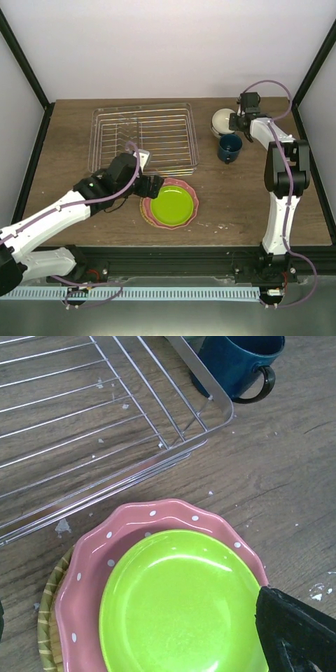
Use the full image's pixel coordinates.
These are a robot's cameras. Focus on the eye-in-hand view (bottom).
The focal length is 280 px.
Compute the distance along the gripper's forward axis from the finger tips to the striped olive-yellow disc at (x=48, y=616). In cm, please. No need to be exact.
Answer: 9 centimeters more.
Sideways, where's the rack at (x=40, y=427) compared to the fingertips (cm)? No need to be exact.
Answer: About 10 centimeters left, I think.
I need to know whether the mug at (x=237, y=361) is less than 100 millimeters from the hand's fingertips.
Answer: no
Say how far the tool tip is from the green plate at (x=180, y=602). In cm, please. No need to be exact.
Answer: I estimate 15 centimeters.
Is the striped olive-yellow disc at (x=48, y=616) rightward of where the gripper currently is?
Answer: no
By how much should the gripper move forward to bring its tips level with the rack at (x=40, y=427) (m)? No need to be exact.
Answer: Around 0.25 meters to go.
